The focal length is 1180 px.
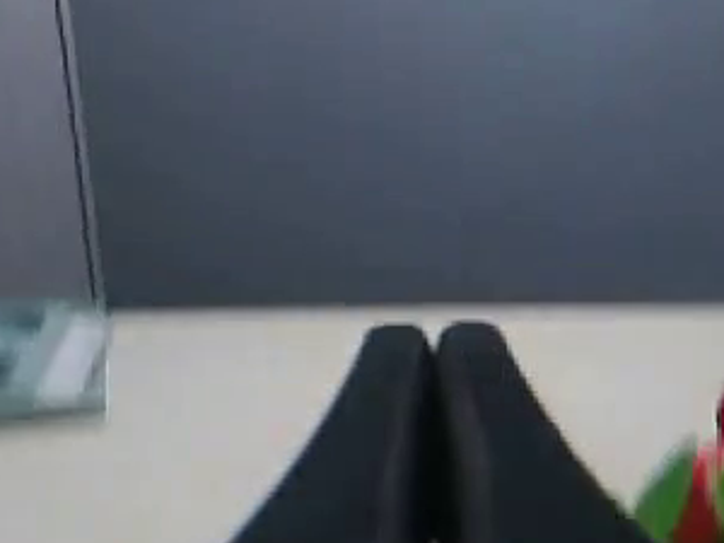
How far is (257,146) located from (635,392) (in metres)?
0.403

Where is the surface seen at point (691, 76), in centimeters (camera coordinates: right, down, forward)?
(24.0, -14.1, 84.7)

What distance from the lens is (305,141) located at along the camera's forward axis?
2.979 ft

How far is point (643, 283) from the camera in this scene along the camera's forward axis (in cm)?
92.4

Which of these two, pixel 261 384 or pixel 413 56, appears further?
pixel 413 56

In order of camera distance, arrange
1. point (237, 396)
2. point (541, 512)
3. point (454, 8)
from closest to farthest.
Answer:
1. point (541, 512)
2. point (237, 396)
3. point (454, 8)

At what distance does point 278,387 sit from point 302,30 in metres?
0.333

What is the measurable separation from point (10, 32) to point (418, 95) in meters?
0.313

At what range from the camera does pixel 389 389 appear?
10.3cm

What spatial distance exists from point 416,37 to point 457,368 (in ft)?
2.549

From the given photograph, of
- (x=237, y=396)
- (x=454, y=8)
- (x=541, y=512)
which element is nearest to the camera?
(x=541, y=512)

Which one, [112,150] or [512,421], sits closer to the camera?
[512,421]

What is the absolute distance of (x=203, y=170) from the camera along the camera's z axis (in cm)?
92.8

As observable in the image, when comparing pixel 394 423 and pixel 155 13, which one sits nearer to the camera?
pixel 394 423

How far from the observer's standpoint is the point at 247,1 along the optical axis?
869mm

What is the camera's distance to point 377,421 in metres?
0.097

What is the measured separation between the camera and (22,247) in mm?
975

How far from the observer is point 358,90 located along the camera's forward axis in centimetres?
88.5

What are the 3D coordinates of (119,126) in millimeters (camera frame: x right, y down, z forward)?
(-188, -112, 924)

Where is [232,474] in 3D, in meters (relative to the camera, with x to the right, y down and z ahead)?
(-0.059, 0.092, 0.573)

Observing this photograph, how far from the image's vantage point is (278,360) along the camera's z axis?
666mm

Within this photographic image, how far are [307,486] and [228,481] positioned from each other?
0.488 meters

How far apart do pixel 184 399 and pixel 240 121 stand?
0.327 meters
